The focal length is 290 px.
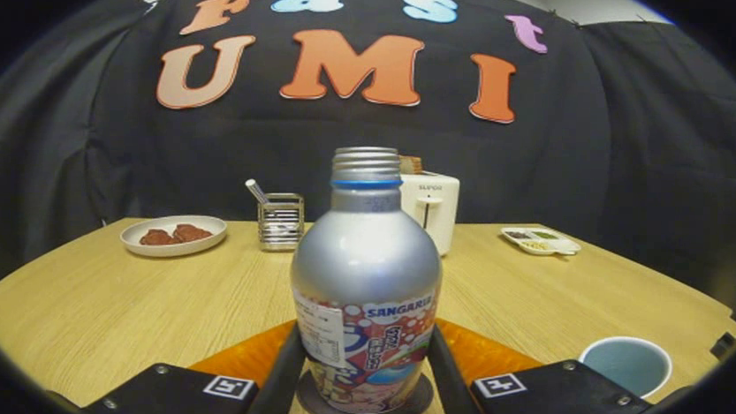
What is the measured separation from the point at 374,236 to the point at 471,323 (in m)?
0.25

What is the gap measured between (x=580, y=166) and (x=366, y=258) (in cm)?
105.0

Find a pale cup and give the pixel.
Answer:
(625, 364)

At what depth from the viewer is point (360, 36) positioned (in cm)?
70.6

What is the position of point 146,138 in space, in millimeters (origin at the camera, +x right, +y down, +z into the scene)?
(-698, -268, 699)

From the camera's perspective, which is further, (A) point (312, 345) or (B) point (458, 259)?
(B) point (458, 259)

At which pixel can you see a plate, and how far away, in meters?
(173, 235), 0.464 meters

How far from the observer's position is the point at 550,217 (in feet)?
2.79

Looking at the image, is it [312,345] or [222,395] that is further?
[312,345]

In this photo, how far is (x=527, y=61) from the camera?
74.6 cm

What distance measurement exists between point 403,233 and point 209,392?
0.10m

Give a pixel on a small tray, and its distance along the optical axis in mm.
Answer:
(541, 240), 568 mm

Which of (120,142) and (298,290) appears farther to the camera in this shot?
(120,142)

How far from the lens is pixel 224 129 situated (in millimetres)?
728

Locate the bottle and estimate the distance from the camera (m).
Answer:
[365, 293], 0.098 m

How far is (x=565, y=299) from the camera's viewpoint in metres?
0.33

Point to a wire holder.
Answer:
(279, 221)

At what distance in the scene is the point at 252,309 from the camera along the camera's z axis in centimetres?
29.1

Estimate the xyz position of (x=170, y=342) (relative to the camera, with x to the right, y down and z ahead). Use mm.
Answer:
(-192, 148, 203)

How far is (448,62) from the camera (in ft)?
2.42

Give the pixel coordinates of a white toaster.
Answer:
[431, 209]

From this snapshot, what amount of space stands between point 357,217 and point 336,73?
29.80 inches

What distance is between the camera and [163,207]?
2.491 feet
